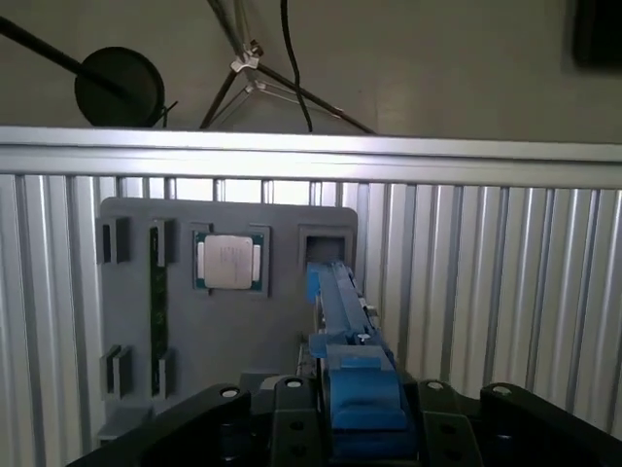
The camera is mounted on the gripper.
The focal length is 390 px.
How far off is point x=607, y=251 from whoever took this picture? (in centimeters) About 33.4 centimeters.
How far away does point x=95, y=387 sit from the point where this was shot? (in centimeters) About 32.2 centimeters.
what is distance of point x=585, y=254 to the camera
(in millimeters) About 334 millimeters.
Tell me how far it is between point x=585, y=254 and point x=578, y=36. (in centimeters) About 109.0 centimeters.
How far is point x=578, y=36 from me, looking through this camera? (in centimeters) About 108.6 centimeters.
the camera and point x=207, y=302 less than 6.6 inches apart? No.
